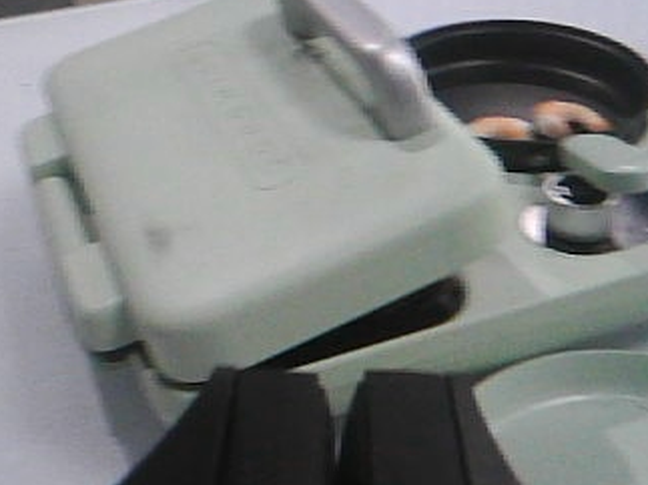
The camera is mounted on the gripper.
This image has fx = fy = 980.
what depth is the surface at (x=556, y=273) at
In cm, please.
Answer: It's about 44.8 centimeters away.
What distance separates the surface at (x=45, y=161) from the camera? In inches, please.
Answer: Looks like 19.7 inches.
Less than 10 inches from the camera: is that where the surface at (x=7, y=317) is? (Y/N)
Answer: N
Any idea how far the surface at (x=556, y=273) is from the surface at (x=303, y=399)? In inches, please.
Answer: Close to 14.0 inches.
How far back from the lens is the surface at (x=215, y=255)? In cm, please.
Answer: I'd say 39.4 centimeters.
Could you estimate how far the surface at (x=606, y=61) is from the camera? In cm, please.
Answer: Around 60.9 centimeters.
